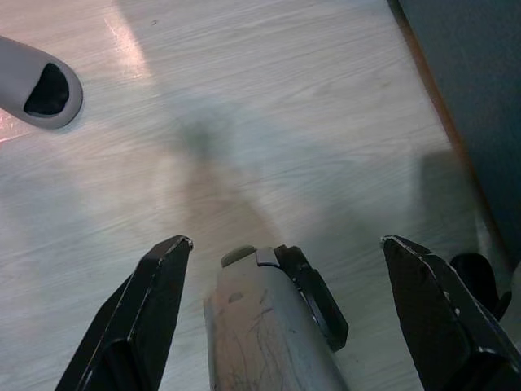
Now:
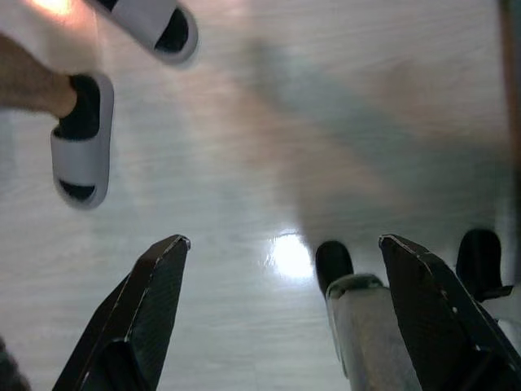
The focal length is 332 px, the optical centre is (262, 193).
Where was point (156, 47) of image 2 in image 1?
[27, 111]
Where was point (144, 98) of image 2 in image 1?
[20, 173]
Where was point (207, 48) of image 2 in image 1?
[97, 104]
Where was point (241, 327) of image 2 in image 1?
out of view
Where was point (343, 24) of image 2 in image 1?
[248, 57]
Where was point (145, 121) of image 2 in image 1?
[23, 202]
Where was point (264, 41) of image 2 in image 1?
[164, 86]
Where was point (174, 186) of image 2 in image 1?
[71, 278]
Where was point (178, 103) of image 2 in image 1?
[66, 171]
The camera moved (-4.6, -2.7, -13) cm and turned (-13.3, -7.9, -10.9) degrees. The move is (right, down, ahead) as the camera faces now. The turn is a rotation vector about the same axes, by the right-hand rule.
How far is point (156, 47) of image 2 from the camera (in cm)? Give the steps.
Match in image 1: (27, 111)
Lens distortion: small
With the camera's turn undone = (27, 111) rotated by (13.3, 7.9, 10.9) degrees = (97, -7)
Disparity in x = 97 - 156 = -59 px
Pixels from centre = 97 - 262 = -165 px
Depth = (focal length * move right - pixels from centre * move ahead) / disparity = (332 * (-4.6) - (-165) * (-13)) / (-59) = (-1527.2 - 2145) / (-59) = -3672.2 / (-59) = 62.2 cm
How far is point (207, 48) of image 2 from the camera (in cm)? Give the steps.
Match in image 1: (97, 104)
Lens distortion: small
With the camera's turn undone = (97, 104) rotated by (13.3, 7.9, 10.9) degrees = (165, -6)
Disparity in y = -6 - 48 = -54 px
Pixels from centre = -6 - 193 = -199 px
Depth = (focal length * move down - pixels from centre * move ahead) / disparity = (332 * (-2.7) - (-199) * (-13)) / (-54) = (-896.4 - 2587) / (-54) = -3483.4 / (-54) = 64.5 cm
